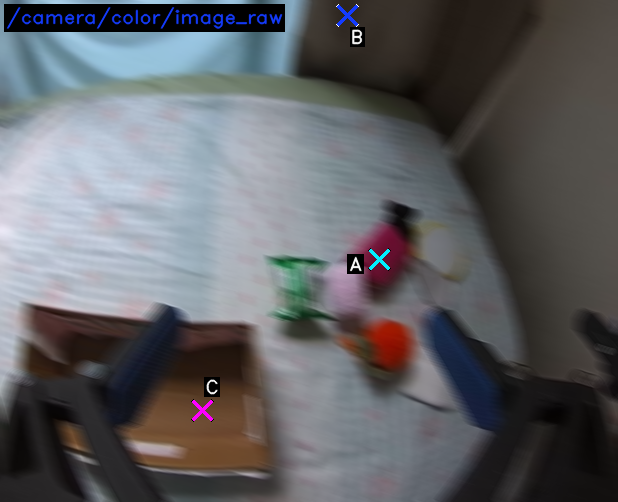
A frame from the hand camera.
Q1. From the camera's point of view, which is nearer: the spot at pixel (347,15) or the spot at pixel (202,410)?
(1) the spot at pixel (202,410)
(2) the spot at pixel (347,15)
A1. 1

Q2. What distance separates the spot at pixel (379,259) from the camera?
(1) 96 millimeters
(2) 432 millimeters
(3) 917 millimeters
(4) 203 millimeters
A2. 2

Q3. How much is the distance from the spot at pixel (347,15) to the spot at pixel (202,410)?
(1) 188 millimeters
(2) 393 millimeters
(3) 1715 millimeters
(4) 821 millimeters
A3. 4

